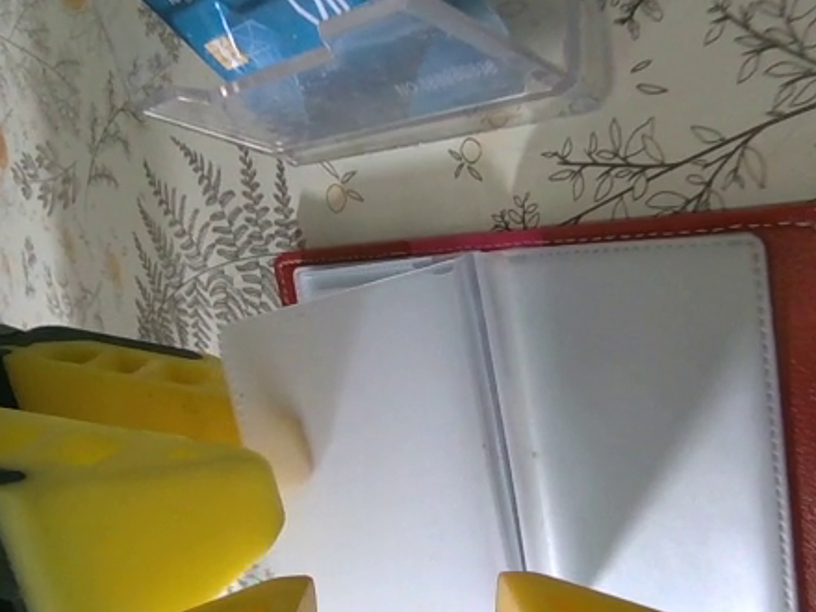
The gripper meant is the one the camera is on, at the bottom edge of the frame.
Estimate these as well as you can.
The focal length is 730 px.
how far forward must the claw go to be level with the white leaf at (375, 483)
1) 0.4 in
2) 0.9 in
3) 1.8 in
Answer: 3
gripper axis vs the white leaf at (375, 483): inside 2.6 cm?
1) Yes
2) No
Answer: 1
